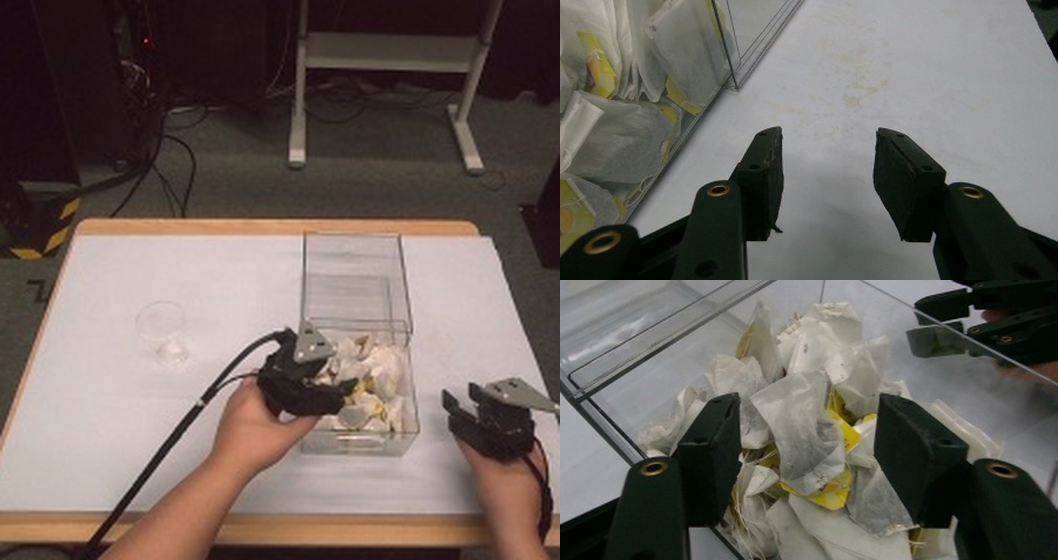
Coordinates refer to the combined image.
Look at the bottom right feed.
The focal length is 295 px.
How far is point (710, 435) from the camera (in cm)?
7.3
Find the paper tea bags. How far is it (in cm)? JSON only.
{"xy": [799, 424], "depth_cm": 13.8}
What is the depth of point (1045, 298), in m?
0.21
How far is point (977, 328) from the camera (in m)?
0.20
